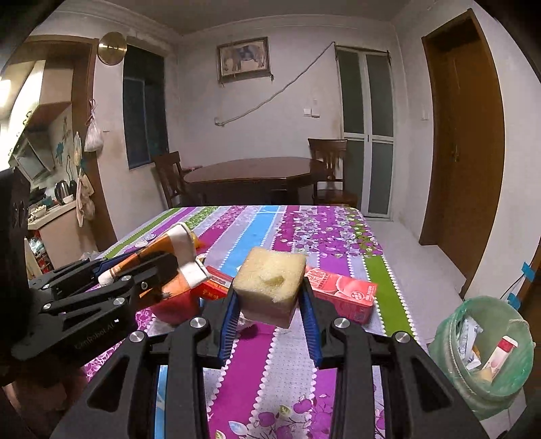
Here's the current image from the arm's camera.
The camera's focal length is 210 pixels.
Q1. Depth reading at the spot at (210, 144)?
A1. 2.19 meters

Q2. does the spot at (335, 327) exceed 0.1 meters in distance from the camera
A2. no

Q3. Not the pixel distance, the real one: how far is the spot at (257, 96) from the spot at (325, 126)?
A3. 0.80 meters

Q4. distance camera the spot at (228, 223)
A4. 0.60 meters

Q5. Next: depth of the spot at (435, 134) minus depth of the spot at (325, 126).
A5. -0.68 meters

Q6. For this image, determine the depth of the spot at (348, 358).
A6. 0.06 meters

